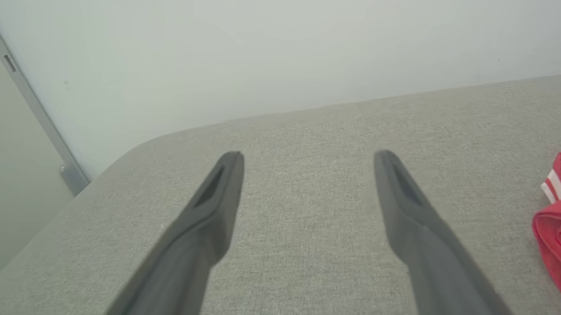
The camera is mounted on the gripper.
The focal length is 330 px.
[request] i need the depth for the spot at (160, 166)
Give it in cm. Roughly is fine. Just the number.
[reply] 47
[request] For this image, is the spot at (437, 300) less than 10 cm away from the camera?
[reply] Yes.
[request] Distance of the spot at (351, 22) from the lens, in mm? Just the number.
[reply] 608
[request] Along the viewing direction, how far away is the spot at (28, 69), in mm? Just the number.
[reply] 822
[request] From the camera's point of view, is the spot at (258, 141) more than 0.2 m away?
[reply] Yes.
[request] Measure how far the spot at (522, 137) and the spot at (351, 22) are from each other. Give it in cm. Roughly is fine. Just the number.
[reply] 41
